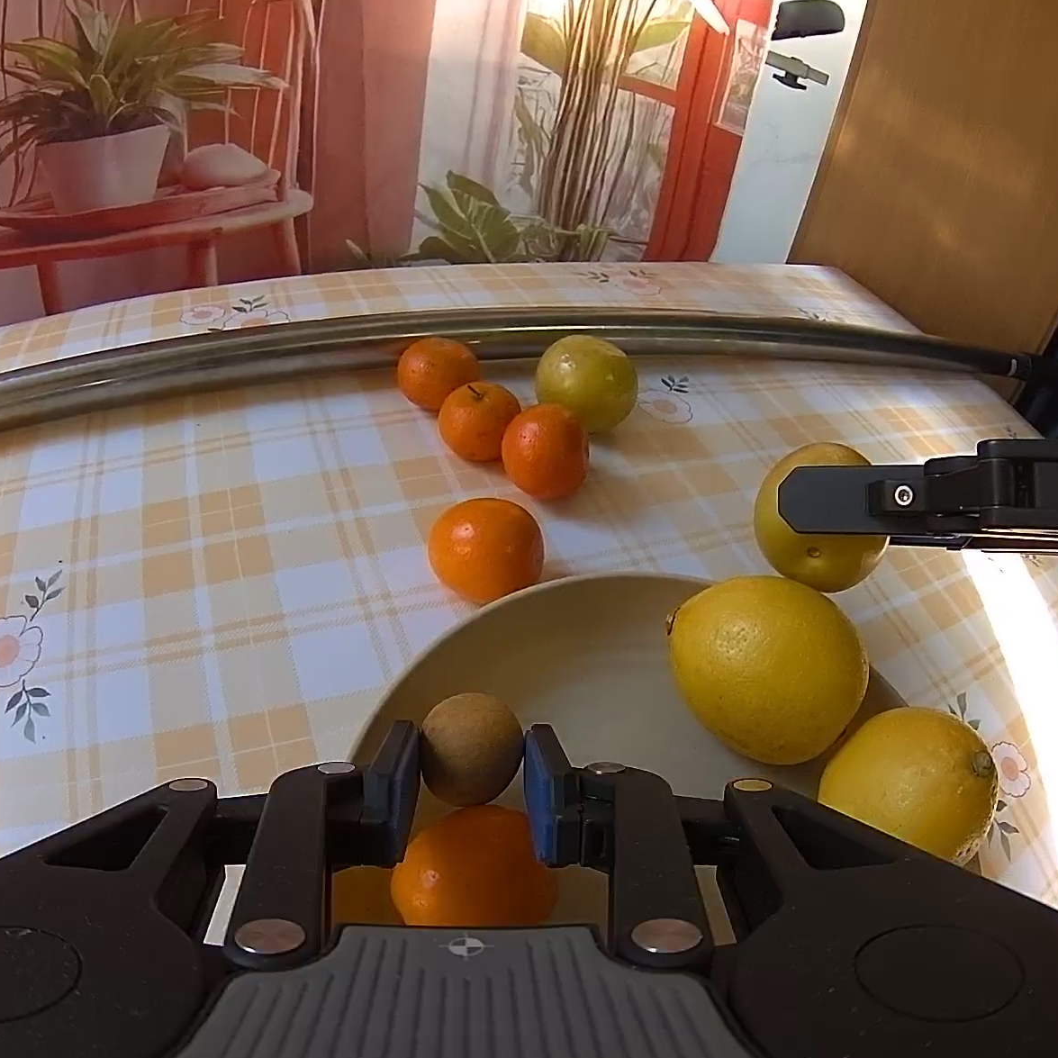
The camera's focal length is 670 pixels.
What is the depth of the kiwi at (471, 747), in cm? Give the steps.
Physical size ≈ 2.4 cm
Edge pixels: (471, 692), (471, 805)
Apparent size = 805 - 692 = 113 px
Distance = focal length * physical size / apparent size = 670 * 2.4 / 113 = 14.2 cm
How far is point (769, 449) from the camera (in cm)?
32.2
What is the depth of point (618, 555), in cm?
25.9
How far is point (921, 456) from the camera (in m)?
0.34
